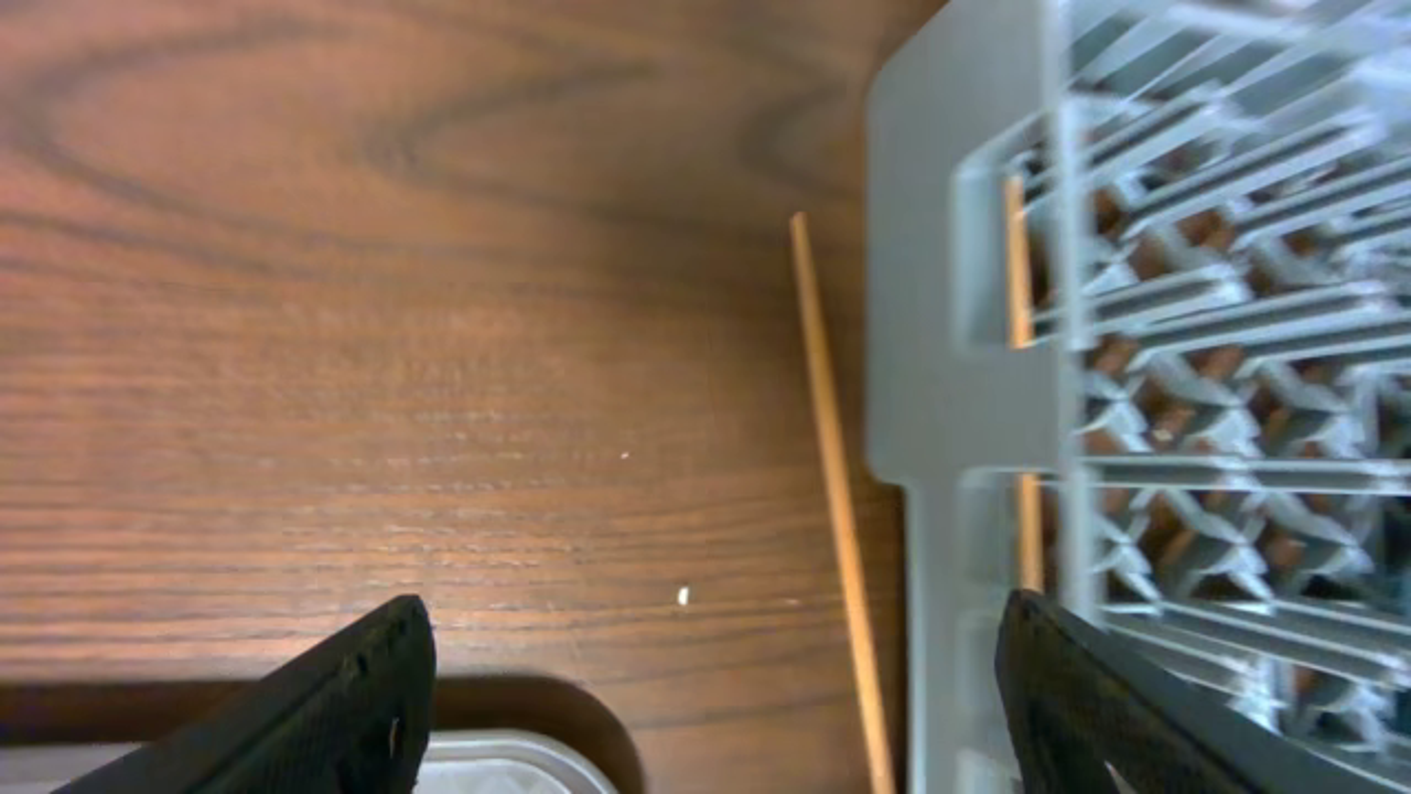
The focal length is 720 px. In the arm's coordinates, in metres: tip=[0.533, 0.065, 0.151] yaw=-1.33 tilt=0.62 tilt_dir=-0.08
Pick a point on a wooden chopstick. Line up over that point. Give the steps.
Wooden chopstick: pixel (810, 307)
Where the gripper would land: (603, 563)
Offset right in the picture: about 0.076 m
Offset up in the picture: about 0.094 m
Picture right, in the arm's axes = (cos(yaw), sin(yaw)) = (cos(-1.33), sin(-1.33)) = (0.238, -0.971)
Picture up, in the arm's axes = (-sin(yaw), cos(yaw)) = (0.971, 0.238)
Move = offset right * picture right + offset up * picture up = 0.076 * (0.238, -0.971) + 0.094 * (0.971, 0.238) = (0.109, -0.051) m
Goal = tip + move = (0.533, 0.065) + (0.109, -0.051) = (0.642, 0.014) m
Length of the move = sqrt(0.109^2 + (-0.051)^2) = 0.120 m
Lined up to begin with (within 0.02 m)? 0.120 >= 0.02, so no
